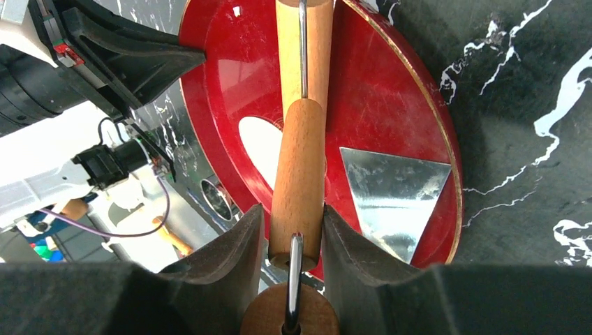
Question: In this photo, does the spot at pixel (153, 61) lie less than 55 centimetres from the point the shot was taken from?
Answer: yes

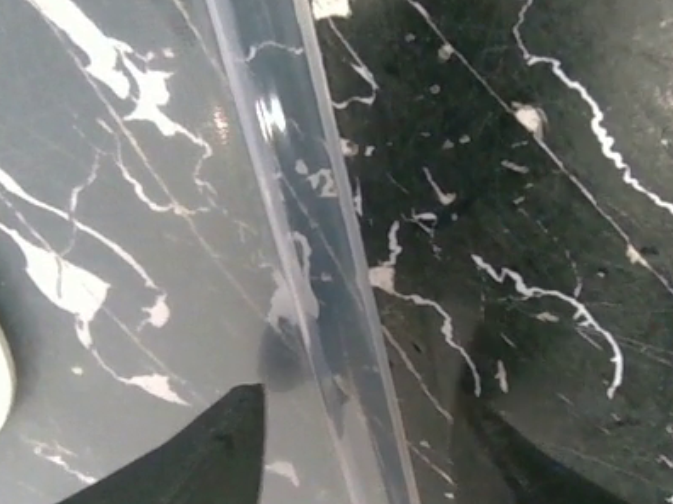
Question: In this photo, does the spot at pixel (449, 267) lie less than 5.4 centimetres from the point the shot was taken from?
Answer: no

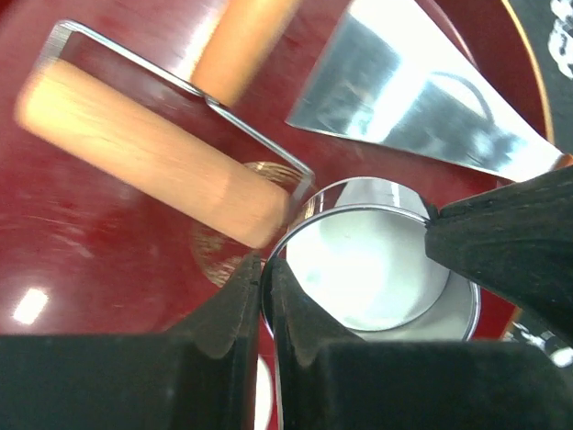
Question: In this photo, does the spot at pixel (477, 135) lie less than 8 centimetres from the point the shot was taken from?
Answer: no

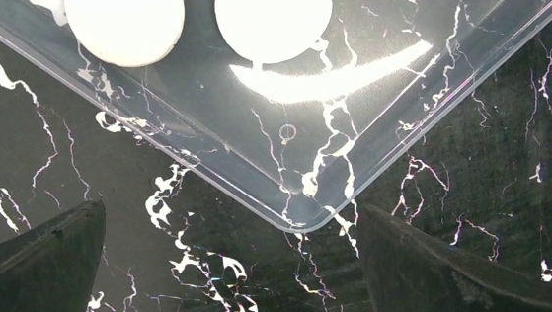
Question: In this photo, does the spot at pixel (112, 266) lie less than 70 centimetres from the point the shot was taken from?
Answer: yes

